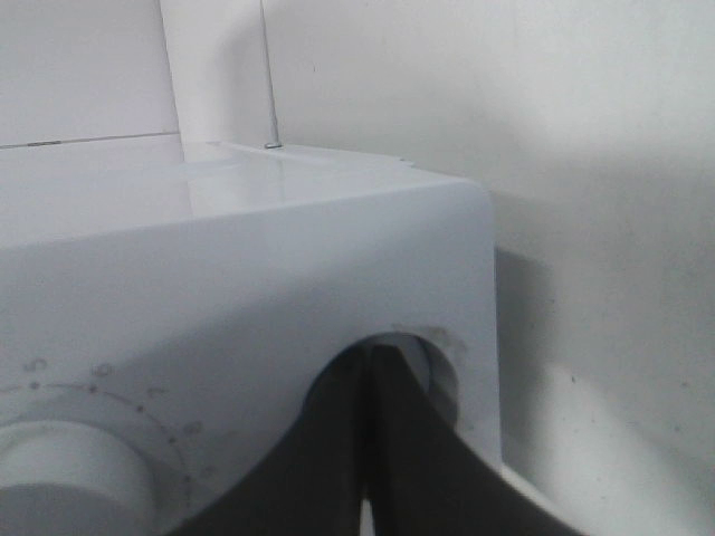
[INFO] distance camera to the spot at x=489, y=306: 116 mm
[INFO] the spot at x=650, y=479 distance from lens: 111 mm
[INFO] the spot at x=713, y=309 distance to camera: 93 mm
[INFO] range the spot at x=489, y=306 to the spot at x=464, y=379: 16 mm
[INFO] farther from camera (the spot at x=407, y=67 vs the spot at x=641, y=371): The spot at x=407, y=67
